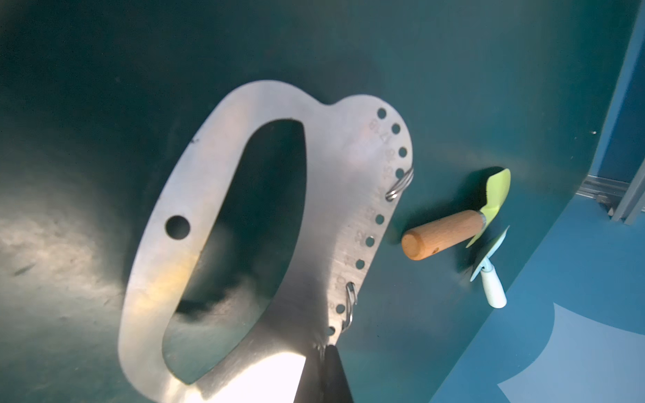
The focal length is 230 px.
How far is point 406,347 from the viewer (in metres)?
0.280

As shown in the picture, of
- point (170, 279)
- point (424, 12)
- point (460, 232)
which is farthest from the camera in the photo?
point (460, 232)

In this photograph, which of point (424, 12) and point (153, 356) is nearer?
point (153, 356)

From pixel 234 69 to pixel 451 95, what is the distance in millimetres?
134

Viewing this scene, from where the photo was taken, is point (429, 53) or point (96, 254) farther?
point (429, 53)

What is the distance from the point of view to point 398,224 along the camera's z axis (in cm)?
17.2

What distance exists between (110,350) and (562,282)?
0.735 meters

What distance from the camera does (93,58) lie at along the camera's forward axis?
6.4 cm

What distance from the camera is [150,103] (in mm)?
73

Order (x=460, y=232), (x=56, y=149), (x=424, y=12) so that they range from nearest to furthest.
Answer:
(x=56, y=149) → (x=424, y=12) → (x=460, y=232)

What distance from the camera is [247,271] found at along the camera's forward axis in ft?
0.361

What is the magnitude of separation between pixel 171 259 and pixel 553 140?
0.410 m

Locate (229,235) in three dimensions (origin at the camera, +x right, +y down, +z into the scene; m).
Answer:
(-0.040, 0.014, 0.098)

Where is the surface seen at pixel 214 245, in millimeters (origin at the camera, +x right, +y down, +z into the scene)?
(-45, 17, 96)

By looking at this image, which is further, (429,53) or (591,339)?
(591,339)

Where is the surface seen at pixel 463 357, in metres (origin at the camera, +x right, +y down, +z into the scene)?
(0.328, 0.337, 0.512)

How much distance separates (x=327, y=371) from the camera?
0.074m

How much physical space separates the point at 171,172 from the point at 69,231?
3.3cm

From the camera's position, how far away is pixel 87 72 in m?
0.064

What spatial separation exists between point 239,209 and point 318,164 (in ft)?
0.129

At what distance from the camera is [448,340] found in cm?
38.3

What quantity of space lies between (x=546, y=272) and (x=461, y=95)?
57.6cm

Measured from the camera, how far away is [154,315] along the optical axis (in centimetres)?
8.8
